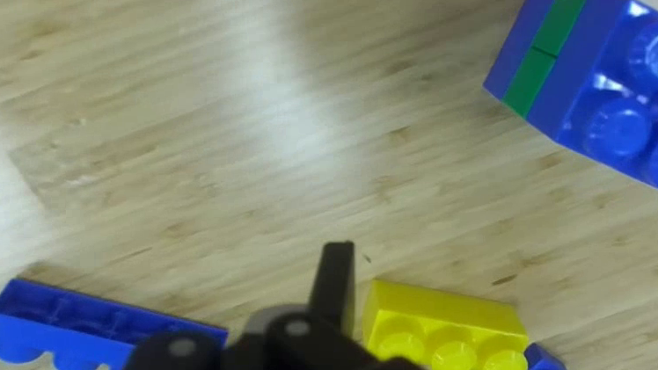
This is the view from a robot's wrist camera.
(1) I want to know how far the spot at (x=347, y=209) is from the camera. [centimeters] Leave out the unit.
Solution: 39.0
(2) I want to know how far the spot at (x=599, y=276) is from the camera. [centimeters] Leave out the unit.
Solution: 41.1
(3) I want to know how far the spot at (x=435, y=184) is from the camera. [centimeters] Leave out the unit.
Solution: 38.5
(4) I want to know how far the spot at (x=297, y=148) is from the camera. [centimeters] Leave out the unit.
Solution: 37.6
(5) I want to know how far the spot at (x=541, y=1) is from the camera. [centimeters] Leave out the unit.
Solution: 32.4
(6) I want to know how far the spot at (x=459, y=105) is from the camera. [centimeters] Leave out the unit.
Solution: 36.9
